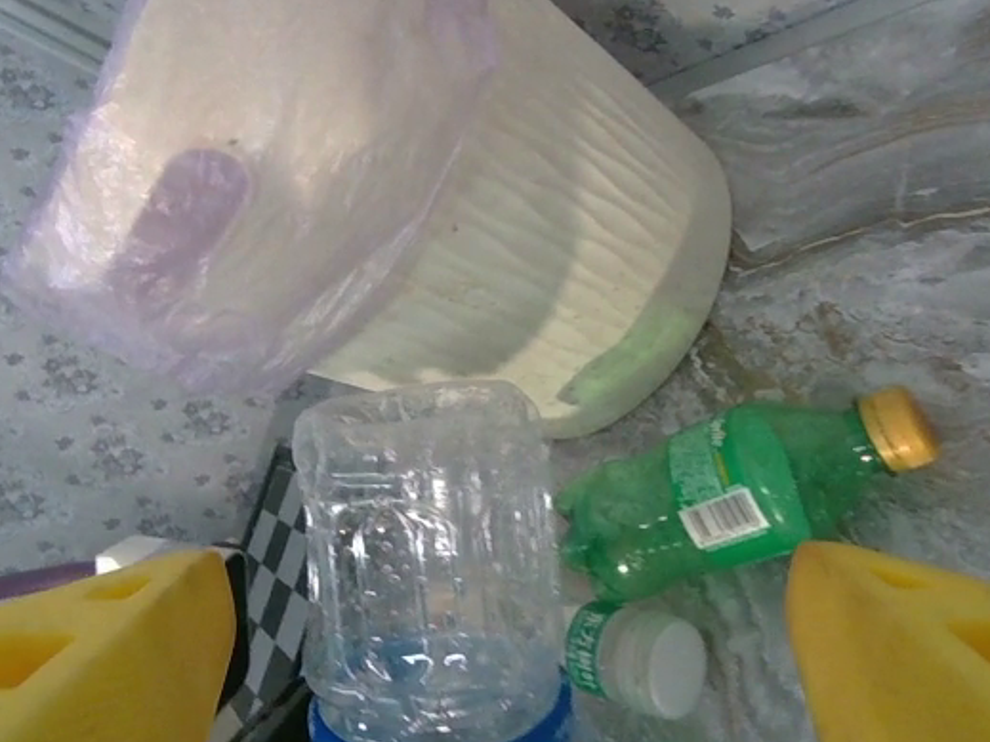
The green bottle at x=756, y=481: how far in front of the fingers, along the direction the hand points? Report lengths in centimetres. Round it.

16 cm.

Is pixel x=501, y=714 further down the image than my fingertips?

Yes.

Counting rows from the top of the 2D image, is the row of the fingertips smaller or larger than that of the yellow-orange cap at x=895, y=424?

Larger.

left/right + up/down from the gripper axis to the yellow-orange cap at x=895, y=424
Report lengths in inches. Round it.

6 in to the right, then 3 in down.

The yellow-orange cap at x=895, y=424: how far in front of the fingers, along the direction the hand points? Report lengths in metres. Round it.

0.15 m.

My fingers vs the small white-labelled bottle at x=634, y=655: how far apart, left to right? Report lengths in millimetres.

54 mm to the right.

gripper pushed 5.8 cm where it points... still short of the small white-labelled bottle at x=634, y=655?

Yes.

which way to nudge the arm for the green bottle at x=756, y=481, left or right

Right.

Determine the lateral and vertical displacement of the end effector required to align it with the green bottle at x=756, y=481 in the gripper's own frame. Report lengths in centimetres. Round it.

10 cm to the right, then 11 cm down.

